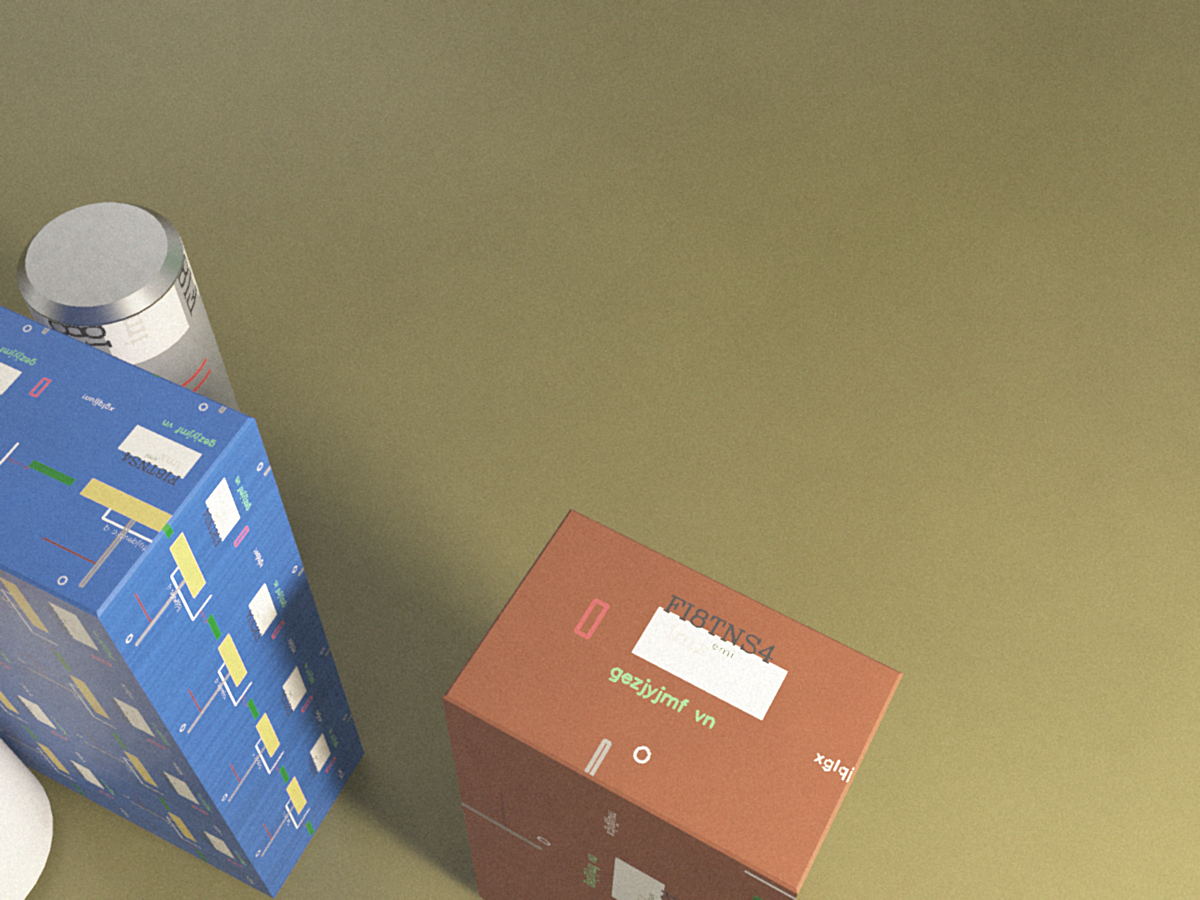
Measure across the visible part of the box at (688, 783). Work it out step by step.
Physical size ≈ 9.3 cm
Edges: (461, 671), (819, 848)
Size in pixels = √((819 - 461)² + (848 - 671)²) = 399 px
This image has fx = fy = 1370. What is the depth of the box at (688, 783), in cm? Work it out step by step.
Depth = focal length · physical size / size in pixels = 1370 · 9.3 / 399 = 31.9 cm
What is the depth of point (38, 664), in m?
0.35
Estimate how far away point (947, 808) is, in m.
0.48
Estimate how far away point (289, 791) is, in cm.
43.5
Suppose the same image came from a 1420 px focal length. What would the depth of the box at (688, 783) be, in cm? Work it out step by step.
Depth = focal length · physical size / size in pixels = 1420 · 9.3 / 399 = 33.1 cm
